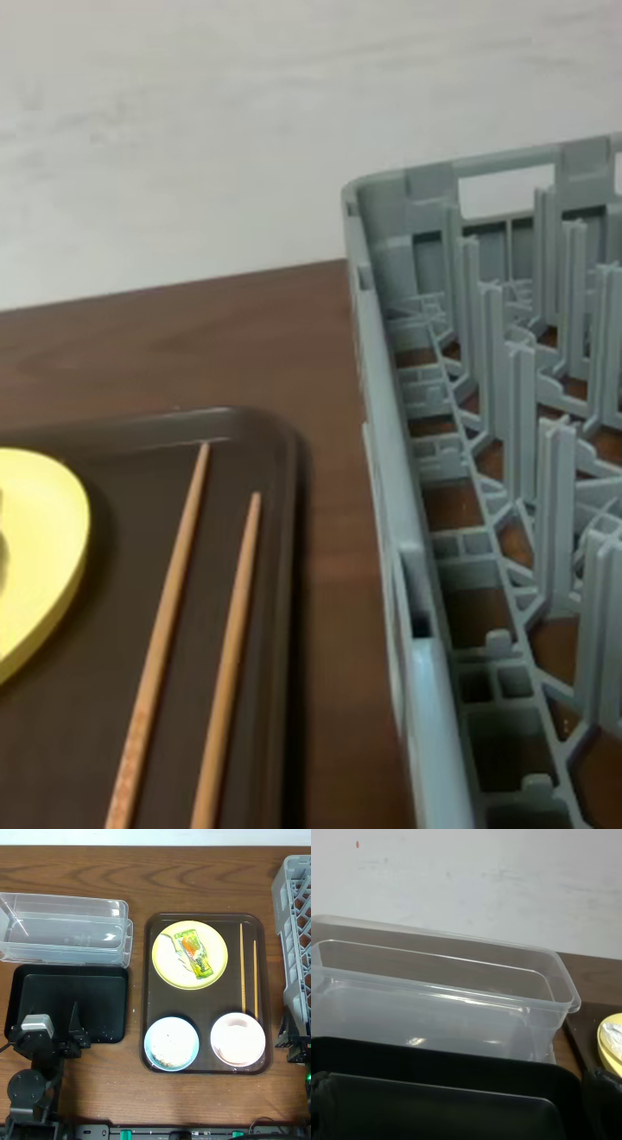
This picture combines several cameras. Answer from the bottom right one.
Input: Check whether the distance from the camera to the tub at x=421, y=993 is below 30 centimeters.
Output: Yes
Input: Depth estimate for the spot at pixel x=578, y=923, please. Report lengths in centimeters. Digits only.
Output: 59.2
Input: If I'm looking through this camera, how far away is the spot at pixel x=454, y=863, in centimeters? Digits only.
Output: 53.0
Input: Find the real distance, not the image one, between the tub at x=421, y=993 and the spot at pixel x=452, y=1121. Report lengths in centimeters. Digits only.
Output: 11.9
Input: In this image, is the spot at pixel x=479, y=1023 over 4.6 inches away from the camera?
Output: Yes
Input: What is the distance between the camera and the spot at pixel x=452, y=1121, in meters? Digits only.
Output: 0.252
